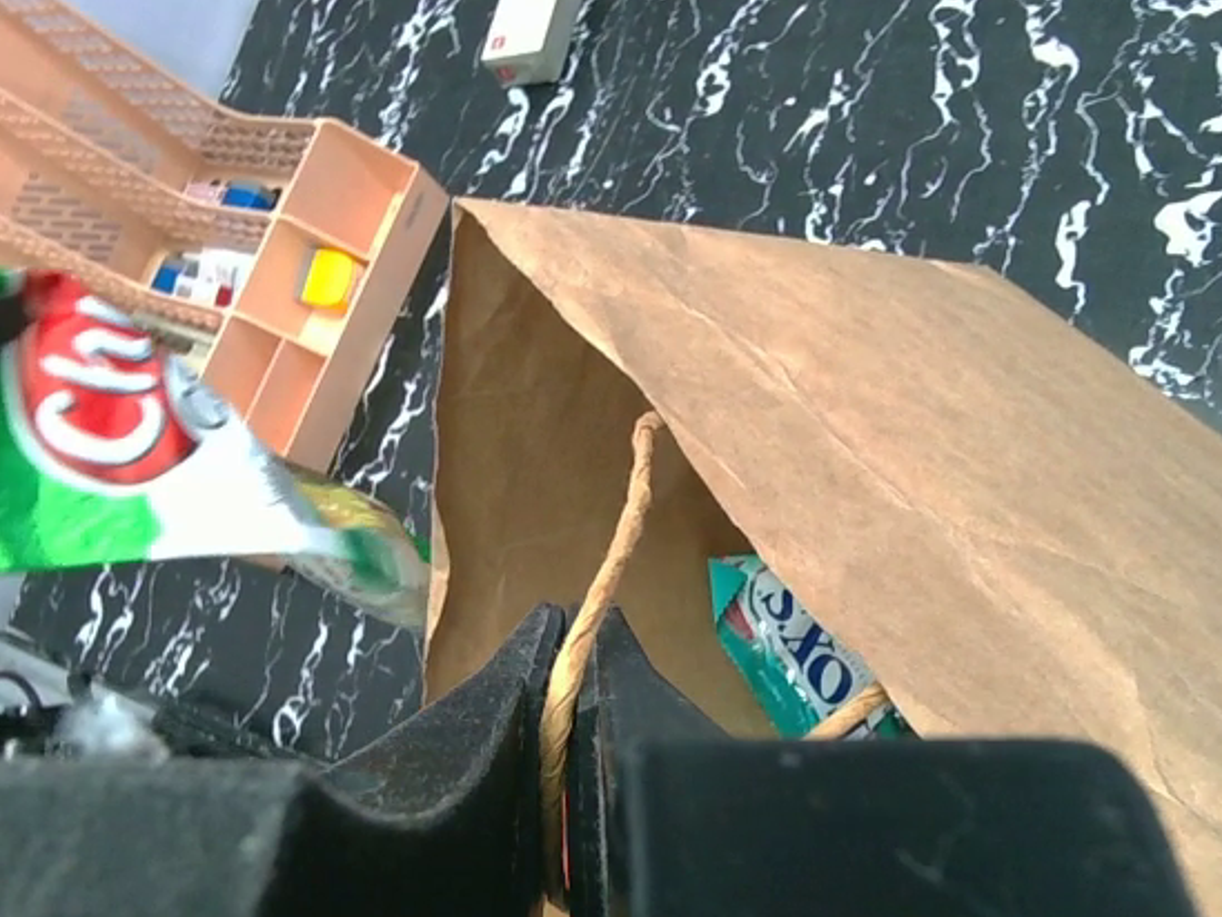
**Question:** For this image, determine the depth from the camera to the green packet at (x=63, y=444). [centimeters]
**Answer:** Estimated at 28.7 centimeters.

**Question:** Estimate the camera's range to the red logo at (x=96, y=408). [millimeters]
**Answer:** Estimated at 293 millimeters.

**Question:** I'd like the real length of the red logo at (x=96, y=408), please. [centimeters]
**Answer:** Roughly 7.9 centimeters.

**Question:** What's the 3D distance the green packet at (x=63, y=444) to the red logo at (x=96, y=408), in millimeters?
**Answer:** Looks like 16 millimeters.

